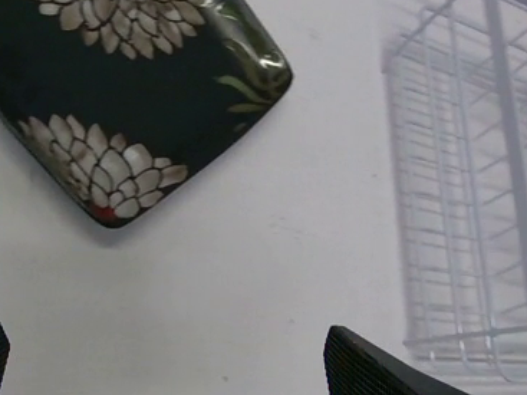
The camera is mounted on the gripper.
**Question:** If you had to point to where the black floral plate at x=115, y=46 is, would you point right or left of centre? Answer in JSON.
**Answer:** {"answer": "left"}

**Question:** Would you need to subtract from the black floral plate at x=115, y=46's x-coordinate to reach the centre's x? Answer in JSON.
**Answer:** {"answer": "no"}

